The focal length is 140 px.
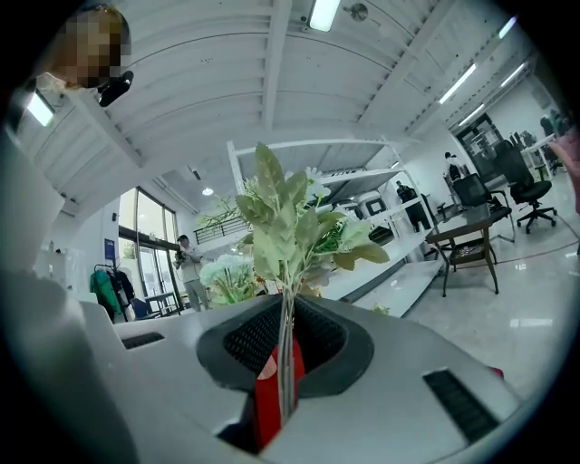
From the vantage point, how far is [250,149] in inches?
38.57

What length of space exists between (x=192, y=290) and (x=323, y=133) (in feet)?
11.57

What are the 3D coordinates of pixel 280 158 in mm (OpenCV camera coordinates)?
(-96, -670, 1198)

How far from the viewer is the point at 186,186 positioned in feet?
14.93

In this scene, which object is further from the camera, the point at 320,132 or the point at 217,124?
the point at 320,132

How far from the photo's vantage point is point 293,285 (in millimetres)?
105

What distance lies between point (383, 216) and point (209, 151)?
2253 mm

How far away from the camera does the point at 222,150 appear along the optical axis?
1.65 metres

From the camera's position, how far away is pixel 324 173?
1.81 metres

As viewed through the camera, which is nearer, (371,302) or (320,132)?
(371,302)

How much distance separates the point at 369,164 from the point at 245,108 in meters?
2.02

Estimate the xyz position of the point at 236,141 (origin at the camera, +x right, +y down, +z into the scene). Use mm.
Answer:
(-768, -1235, 1662)

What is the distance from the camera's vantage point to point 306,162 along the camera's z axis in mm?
1417

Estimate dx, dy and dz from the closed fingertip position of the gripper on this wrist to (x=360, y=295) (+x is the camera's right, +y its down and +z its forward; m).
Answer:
(0.871, 0.773, 1.397)

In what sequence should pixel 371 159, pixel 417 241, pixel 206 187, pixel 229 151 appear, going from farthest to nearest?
pixel 206 187 > pixel 371 159 > pixel 417 241 > pixel 229 151

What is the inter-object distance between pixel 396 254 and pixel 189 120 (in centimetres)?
277.5

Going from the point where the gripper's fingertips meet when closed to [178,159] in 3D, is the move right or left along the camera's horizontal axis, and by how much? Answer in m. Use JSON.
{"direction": "left", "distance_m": 1.586}

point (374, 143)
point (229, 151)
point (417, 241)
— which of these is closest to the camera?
point (229, 151)

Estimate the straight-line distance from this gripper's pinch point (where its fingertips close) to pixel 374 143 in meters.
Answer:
1.95

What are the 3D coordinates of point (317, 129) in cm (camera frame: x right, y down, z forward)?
(43.4, -162.3, 190.5)

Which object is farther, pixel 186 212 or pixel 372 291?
pixel 186 212

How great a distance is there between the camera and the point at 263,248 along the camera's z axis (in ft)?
0.35

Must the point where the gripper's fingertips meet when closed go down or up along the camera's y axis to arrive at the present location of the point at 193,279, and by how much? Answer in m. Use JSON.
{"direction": "down", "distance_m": 0.860}

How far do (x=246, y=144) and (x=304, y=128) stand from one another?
941mm

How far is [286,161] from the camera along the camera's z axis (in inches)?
50.77

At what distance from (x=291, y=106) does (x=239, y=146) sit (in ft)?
3.08

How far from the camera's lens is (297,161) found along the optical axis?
53.19 inches
